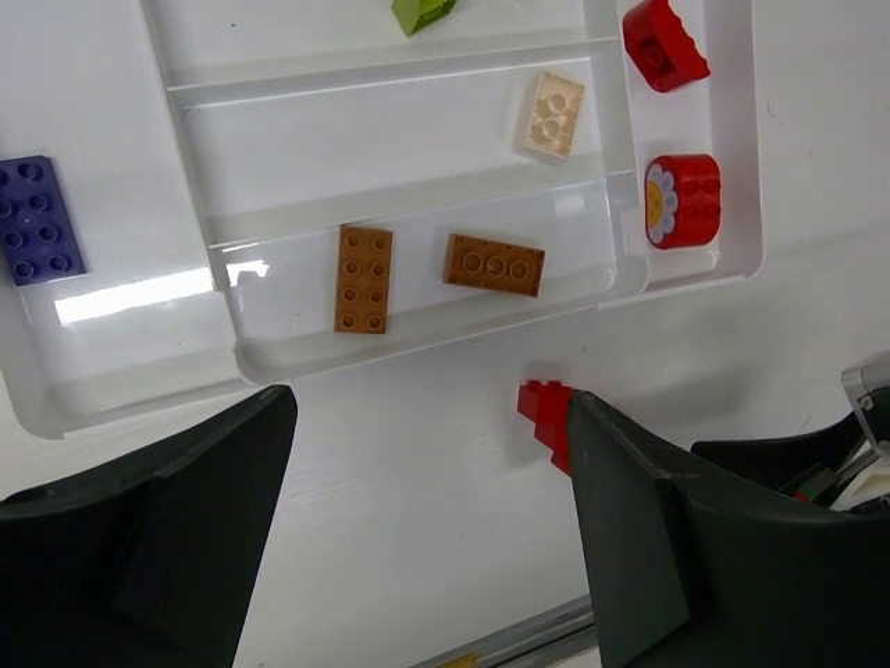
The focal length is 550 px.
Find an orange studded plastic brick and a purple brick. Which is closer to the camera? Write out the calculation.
Orange studded plastic brick: at (480, 263), depth ≈ 35.3 cm
Purple brick: at (42, 251), depth ≈ 28.7 cm
Comparison: 28.7 < 35.3
Answer: purple brick
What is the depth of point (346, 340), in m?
0.345
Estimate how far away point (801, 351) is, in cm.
45.4
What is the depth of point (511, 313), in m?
0.374
